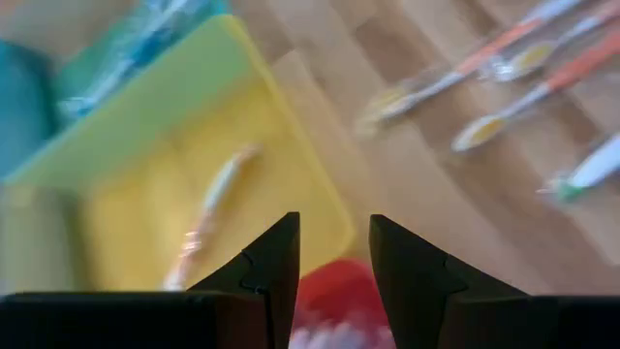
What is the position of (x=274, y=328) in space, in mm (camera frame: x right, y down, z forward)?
(-7, 30, 62)

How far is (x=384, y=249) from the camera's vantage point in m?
0.09

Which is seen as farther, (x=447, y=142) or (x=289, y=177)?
(x=289, y=177)

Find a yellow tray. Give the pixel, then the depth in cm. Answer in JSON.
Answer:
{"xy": [184, 126], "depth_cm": 29.0}

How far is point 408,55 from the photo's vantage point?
23.6 centimetres

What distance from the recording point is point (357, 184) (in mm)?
227

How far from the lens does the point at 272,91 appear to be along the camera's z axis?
0.873 feet

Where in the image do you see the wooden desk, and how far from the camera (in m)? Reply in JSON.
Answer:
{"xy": [426, 165], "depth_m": 0.214}

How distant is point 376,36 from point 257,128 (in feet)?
0.40

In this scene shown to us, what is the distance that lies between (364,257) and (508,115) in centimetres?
13.3

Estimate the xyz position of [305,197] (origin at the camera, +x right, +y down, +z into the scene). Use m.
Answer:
(-0.005, 0.015, 0.239)

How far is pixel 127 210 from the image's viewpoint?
294 millimetres

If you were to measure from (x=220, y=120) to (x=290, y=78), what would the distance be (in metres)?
0.07

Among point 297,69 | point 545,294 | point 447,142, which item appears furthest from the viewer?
point 297,69

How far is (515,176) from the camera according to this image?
195 millimetres

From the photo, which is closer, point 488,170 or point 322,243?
point 488,170

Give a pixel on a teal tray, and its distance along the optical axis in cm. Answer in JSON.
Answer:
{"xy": [24, 102], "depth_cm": 33.2}

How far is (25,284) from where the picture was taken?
242 millimetres

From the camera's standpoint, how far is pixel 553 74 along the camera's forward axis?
0.20 metres

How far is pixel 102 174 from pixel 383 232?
0.994ft
